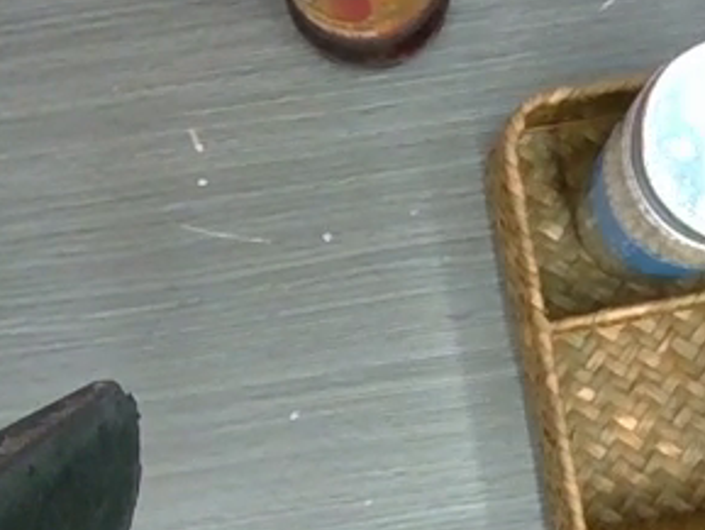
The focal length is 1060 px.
Which is nearest the camera out of the spot at pixel x=84, y=409 and the spot at pixel x=594, y=482?
1: the spot at pixel x=594, y=482 2: the spot at pixel x=84, y=409
Answer:
2
ok so the spot at pixel x=137, y=308 and the spot at pixel x=654, y=277, which one is further away from the camera in this shot
1: the spot at pixel x=137, y=308 2: the spot at pixel x=654, y=277
Answer:
1
i need the depth for the spot at pixel x=628, y=440
1: 31in 2: 16in
Answer:
2
So which is further, the spot at pixel x=623, y=313 or the spot at pixel x=162, y=174?
1: the spot at pixel x=162, y=174 2: the spot at pixel x=623, y=313
Answer:
1
What's the length of the vector from the spot at pixel x=594, y=482 to the spot at pixel x=623, y=313?
1: 4in 2: 2in
Answer:
1
